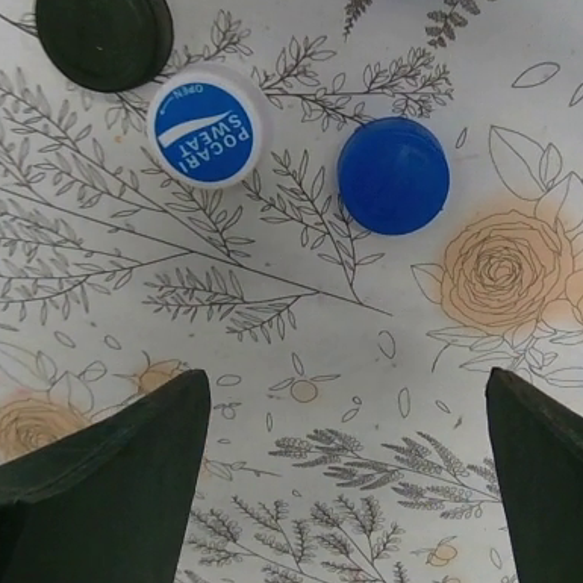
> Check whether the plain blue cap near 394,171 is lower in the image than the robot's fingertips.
nope
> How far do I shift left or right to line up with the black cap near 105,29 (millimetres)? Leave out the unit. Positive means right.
-57
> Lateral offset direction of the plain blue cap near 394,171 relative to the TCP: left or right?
right
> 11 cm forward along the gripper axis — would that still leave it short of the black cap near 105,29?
nope
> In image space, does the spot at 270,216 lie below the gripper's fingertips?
nope
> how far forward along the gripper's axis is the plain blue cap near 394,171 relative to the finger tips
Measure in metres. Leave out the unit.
0.045
